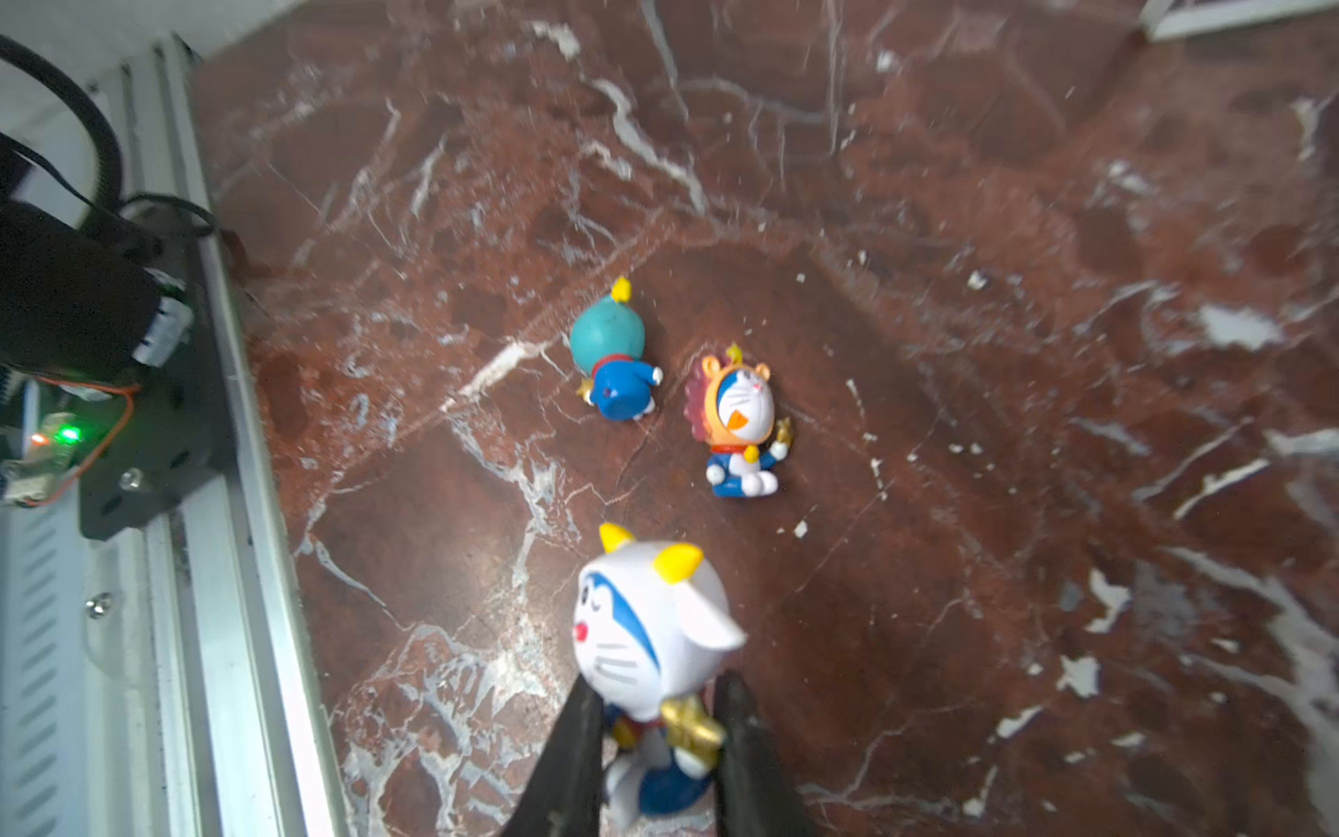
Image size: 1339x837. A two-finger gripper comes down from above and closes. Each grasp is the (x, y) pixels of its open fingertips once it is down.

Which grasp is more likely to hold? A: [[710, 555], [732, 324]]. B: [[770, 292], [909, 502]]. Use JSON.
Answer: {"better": "A", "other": "misses"}

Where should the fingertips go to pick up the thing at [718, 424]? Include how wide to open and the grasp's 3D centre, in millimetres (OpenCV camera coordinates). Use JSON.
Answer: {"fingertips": [[664, 435], [802, 428]], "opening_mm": 50, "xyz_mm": [29, 4, 173]}

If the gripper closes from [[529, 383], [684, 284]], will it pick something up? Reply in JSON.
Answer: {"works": true}

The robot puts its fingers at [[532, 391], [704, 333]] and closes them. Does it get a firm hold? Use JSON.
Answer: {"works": true}

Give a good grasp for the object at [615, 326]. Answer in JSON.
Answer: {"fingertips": [[559, 386], [677, 340]]}

